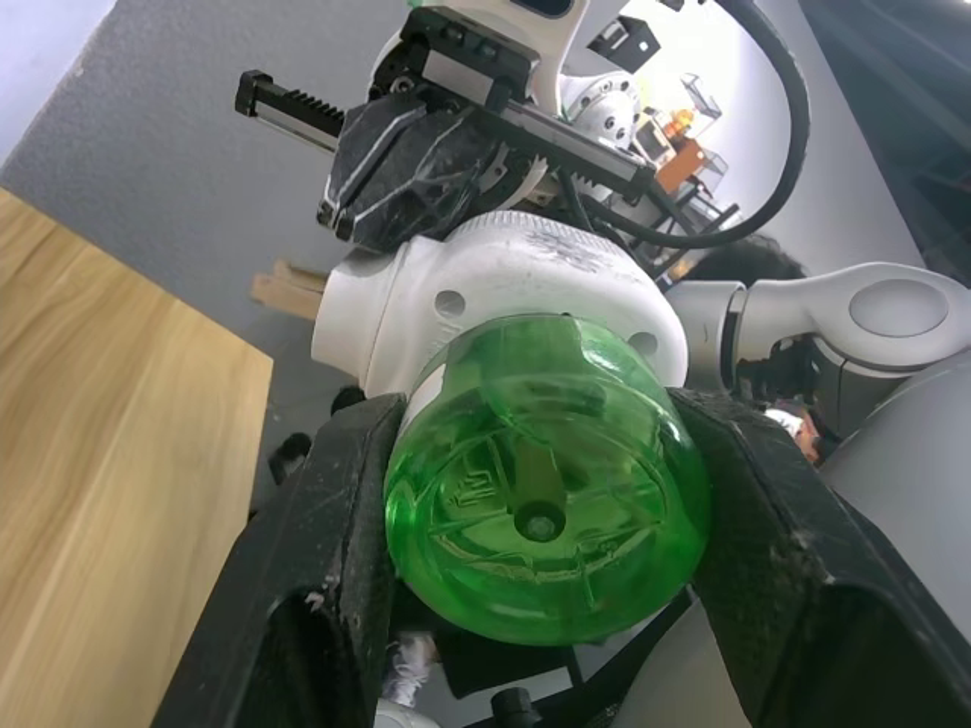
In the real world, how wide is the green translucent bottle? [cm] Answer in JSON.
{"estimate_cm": 4.1}

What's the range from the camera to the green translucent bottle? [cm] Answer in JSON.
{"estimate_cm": 7.7}

